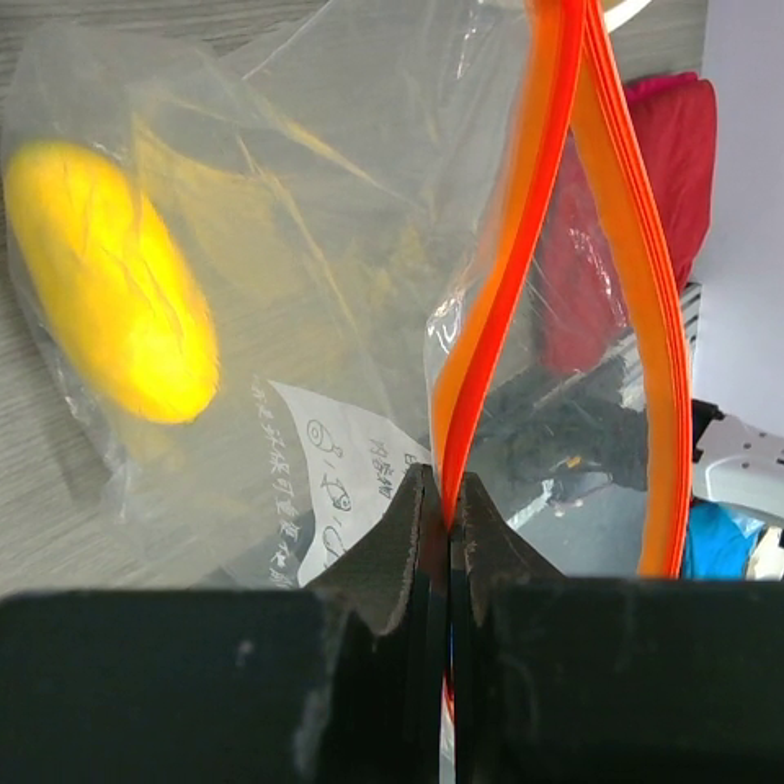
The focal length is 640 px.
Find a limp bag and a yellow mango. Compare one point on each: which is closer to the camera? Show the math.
Limp bag: at (273, 237), depth ≈ 34.6 cm
Yellow mango: at (121, 298), depth ≈ 24.0 cm
Comparison: 24.0 < 34.6
Answer: yellow mango
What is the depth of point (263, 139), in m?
0.329
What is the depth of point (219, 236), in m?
0.324
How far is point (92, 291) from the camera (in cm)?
23.5
